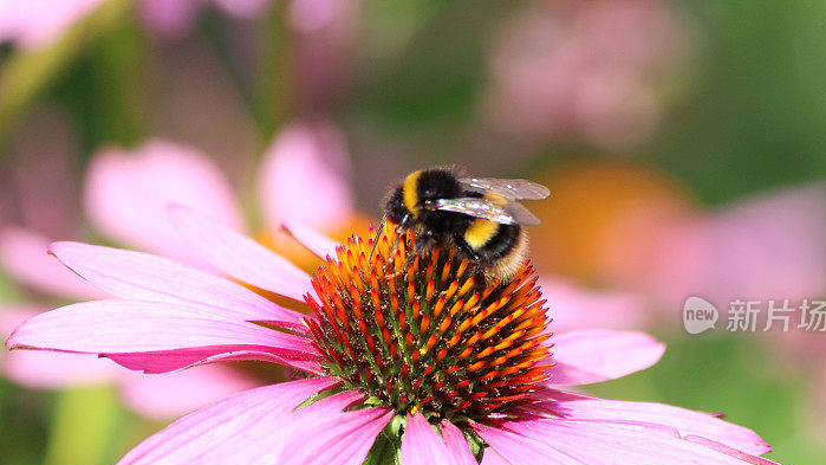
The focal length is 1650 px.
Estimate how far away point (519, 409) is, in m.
0.224
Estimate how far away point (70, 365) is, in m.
0.271
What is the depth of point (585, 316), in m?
0.314
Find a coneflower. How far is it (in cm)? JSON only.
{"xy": [379, 398], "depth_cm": 21.4}
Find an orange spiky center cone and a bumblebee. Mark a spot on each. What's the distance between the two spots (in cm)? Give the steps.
Orange spiky center cone: pixel (429, 329), depth ≈ 22.3 cm
Bumblebee: pixel (466, 217), depth ≈ 22.8 cm
Offset in the image plane ≈ 1.6 cm
Depth offset = 22.8 − 22.3 = 0.5 cm
Straight-line distance = √(offset in the image plane² + depth offset²) = √(1.6² + 0.5²) = 1.7 cm
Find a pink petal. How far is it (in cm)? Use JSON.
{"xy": [144, 330], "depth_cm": 19.9}
